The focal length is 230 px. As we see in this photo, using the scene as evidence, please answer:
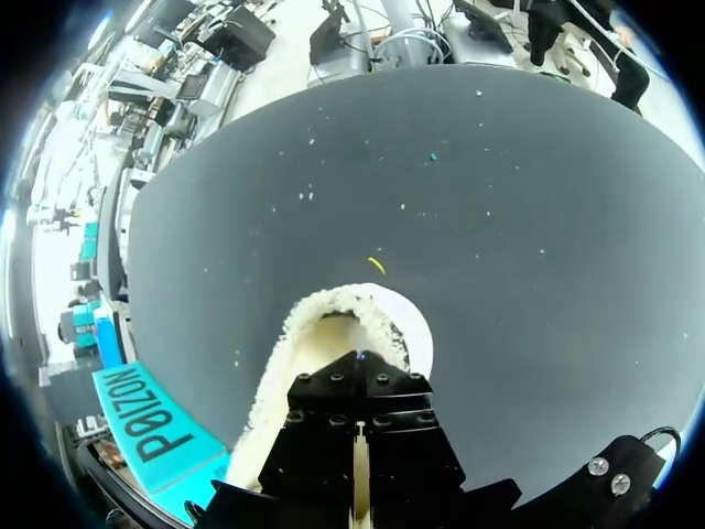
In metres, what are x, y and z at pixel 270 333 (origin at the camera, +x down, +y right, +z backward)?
(0.047, -0.067, -0.163)

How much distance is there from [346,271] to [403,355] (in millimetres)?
61

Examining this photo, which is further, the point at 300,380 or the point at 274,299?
the point at 274,299

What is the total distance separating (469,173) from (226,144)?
0.222 metres

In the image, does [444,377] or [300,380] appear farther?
[444,377]

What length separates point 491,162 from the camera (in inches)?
4.39

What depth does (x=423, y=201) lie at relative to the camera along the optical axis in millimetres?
126

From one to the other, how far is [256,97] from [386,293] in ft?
5.577

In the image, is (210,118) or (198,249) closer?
(198,249)

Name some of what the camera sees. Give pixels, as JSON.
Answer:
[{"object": "sneaker", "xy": [332, 320]}]

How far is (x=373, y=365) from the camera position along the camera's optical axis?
0.325 ft

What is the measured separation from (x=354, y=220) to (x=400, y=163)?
0.046 metres

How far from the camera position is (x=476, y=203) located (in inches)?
4.58

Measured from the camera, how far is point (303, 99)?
0.153 metres

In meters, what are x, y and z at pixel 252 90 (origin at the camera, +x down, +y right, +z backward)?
(-1.267, -0.746, -1.149)

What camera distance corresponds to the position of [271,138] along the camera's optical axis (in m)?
0.163

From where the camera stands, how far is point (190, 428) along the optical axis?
21.8cm

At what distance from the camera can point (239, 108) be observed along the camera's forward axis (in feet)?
3.874
